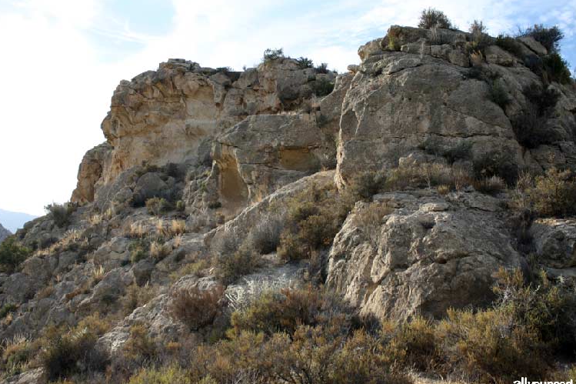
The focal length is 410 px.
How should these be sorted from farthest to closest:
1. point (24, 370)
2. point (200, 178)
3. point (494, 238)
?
point (200, 178) → point (24, 370) → point (494, 238)

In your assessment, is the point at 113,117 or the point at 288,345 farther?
the point at 113,117

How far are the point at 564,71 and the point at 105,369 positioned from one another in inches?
505

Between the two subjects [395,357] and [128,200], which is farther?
[128,200]

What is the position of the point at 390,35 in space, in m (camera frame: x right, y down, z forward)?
(2.71, -4.14, 10.94)

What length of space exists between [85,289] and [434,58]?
11465mm

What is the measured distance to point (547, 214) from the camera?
6.05 m

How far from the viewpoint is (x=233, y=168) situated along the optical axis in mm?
14511

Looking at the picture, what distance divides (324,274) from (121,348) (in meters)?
3.40

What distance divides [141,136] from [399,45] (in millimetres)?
15597

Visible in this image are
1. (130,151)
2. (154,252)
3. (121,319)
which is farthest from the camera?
(130,151)

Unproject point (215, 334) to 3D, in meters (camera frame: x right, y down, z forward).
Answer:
(-1.03, 2.03, 5.94)

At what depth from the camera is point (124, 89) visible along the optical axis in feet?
71.9

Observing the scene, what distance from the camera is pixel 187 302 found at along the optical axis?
6.73m

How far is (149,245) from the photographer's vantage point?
13399 mm

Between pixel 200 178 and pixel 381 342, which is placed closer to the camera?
pixel 381 342

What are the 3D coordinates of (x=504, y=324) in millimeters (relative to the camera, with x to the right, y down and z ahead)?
(2126, 1296, 4062)

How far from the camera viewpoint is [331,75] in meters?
18.1

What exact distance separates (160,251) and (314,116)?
6.34 meters

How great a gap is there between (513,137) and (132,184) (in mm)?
16292

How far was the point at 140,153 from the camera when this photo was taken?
859 inches

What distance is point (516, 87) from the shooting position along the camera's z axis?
9476mm

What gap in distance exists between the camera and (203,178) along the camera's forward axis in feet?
55.6
